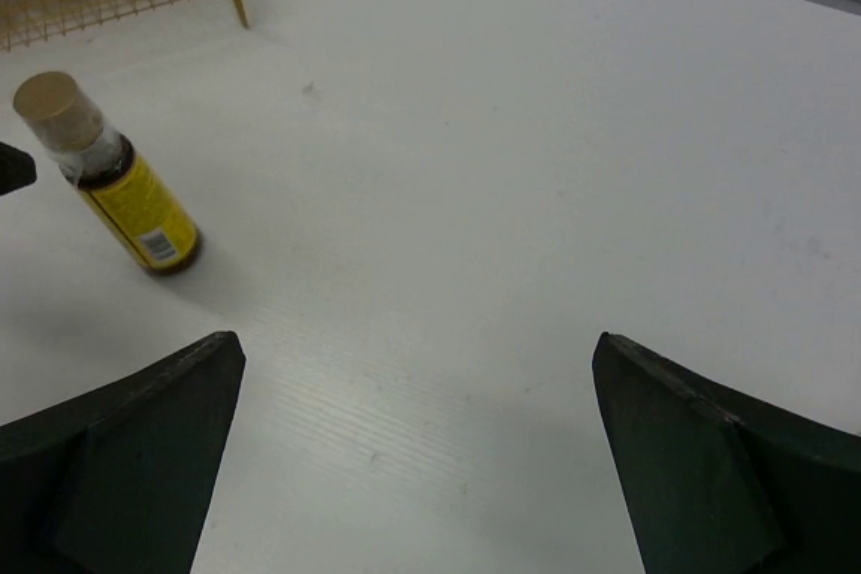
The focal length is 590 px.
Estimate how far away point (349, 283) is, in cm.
37.9
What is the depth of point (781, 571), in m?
0.071
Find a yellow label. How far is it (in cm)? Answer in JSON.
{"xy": [138, 208], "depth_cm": 31.9}
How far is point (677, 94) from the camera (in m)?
0.443
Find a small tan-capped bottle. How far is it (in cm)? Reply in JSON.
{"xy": [97, 159], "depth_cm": 28.5}
